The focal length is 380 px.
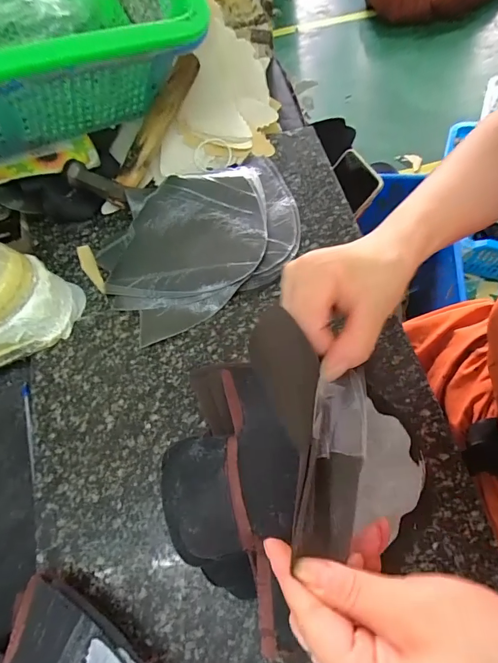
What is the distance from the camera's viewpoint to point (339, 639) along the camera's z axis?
0.150 meters

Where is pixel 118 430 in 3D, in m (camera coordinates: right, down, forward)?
(-0.113, 0.089, 0.334)

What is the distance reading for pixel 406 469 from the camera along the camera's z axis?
0.827 feet

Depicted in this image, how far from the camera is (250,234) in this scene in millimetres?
393

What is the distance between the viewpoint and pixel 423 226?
0.880ft

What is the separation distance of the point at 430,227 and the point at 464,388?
0.180m

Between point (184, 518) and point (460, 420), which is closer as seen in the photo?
point (184, 518)

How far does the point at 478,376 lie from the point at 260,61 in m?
0.457

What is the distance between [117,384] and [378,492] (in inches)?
9.49

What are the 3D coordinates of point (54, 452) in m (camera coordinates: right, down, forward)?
(-0.167, 0.107, 0.331)

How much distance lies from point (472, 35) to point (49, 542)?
8.274 ft

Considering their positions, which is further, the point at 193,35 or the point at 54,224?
the point at 54,224

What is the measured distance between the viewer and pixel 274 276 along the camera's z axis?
38.8cm

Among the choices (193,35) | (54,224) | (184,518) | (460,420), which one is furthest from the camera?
(54,224)

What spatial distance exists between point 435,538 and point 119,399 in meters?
0.284

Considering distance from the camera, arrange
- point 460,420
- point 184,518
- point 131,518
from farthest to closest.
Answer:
1. point 460,420
2. point 131,518
3. point 184,518

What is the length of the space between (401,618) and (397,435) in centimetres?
12.7

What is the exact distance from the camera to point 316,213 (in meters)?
0.427

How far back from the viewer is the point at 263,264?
39.1 cm

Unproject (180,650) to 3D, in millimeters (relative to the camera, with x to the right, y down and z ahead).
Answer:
(-48, 226, 250)

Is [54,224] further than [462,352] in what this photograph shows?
Yes

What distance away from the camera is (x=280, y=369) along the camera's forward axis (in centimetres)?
22.0

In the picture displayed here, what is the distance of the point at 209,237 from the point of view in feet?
1.301
